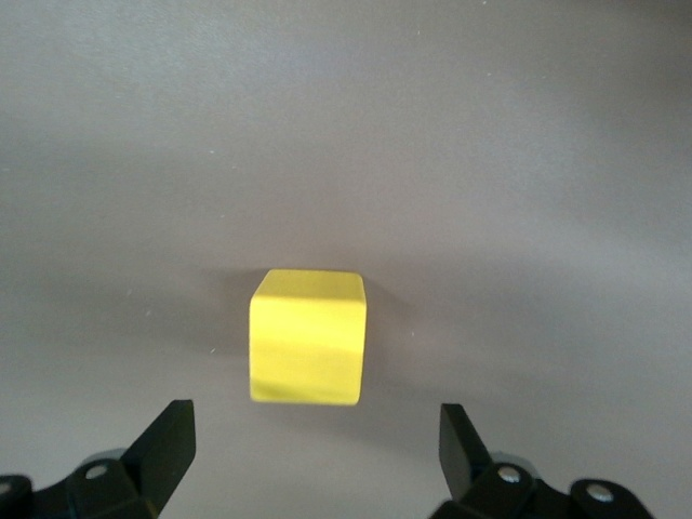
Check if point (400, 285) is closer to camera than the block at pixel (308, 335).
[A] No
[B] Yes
[A]
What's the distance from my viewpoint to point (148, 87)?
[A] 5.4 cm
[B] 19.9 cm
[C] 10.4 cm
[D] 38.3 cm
[B]
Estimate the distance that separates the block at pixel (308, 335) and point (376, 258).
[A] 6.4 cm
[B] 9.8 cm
[A]
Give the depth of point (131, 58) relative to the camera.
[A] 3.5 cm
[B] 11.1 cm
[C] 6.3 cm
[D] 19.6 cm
[D]
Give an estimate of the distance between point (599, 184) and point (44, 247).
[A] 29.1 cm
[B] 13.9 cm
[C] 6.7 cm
[A]
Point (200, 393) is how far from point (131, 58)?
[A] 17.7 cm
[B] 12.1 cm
[A]
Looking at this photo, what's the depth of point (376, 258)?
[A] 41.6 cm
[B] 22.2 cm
[B]
